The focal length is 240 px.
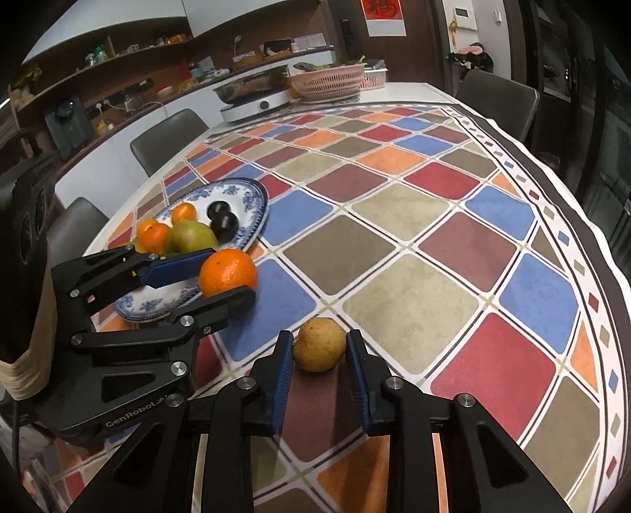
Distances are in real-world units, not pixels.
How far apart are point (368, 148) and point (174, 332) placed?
32.0 cm

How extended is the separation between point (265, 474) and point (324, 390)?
61 mm

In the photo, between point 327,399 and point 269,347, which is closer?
point 327,399

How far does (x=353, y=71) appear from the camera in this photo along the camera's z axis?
0.485 metres

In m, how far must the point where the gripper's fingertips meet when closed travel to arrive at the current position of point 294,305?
0.041

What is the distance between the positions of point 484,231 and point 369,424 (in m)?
0.182

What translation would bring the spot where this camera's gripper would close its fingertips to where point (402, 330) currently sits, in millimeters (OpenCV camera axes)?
(49, -2, 7)

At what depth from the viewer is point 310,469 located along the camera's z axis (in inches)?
3.72

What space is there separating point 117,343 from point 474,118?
0.611 metres

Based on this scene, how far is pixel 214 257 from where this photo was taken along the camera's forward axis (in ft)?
0.489

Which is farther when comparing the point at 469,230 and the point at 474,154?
the point at 474,154

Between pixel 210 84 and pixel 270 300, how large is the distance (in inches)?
77.76

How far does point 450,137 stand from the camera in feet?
0.991

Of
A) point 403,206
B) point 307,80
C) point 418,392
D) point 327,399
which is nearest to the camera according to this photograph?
point 418,392

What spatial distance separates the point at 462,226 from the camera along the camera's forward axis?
17.9 cm

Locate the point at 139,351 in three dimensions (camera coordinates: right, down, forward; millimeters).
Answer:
(-78, 34, 80)

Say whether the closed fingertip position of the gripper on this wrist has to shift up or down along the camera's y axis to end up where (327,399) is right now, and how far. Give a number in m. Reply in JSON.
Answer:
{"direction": "down", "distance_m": 0.033}

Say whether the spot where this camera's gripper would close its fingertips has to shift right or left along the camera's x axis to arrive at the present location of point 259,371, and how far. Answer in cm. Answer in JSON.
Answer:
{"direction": "left", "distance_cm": 2.4}

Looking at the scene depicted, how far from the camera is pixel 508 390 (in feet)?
0.308

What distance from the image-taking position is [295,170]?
11.68 inches

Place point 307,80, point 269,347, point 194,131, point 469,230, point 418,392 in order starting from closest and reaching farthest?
point 418,392 < point 269,347 < point 469,230 < point 307,80 < point 194,131

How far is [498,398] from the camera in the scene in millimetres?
93

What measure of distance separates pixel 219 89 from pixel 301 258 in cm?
76.9

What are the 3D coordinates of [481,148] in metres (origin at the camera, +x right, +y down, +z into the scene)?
(0.242, -0.185, 0.269)

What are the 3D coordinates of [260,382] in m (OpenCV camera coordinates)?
(-0.021, 0.040, 0.081)

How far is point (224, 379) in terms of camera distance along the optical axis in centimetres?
13.6

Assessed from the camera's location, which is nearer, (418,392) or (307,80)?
(418,392)
